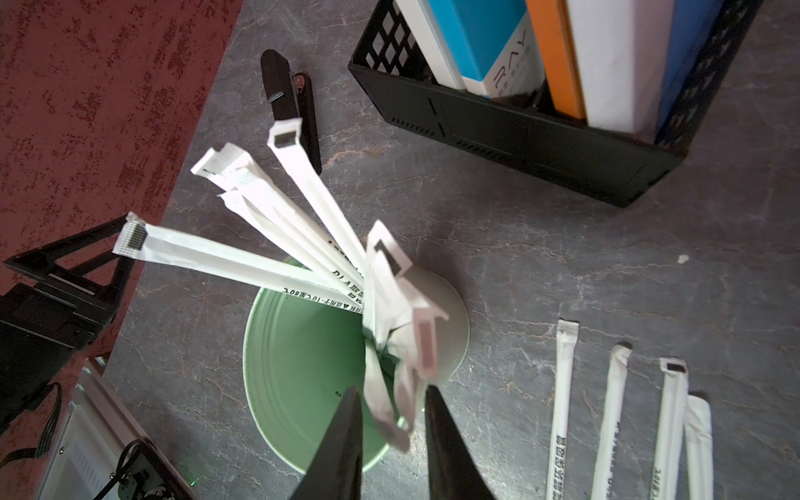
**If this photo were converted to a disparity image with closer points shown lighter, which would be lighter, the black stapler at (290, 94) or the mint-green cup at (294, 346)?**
the mint-green cup

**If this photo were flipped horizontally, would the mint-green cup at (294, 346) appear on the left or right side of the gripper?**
right

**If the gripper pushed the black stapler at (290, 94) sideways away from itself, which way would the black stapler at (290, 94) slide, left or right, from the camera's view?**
left

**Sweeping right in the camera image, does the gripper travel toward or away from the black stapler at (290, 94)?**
away from

